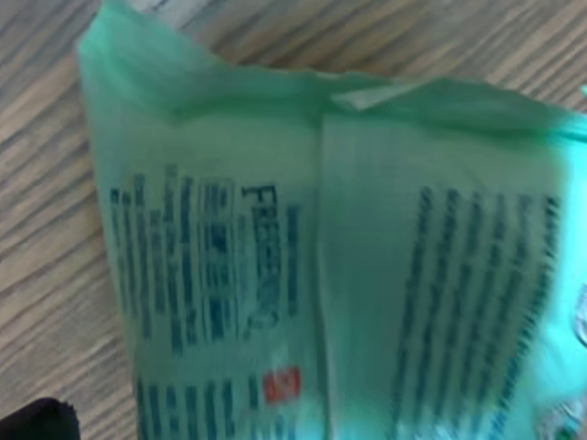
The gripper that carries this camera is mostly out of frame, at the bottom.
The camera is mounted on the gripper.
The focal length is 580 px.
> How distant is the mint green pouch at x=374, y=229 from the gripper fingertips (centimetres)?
4.4 cm
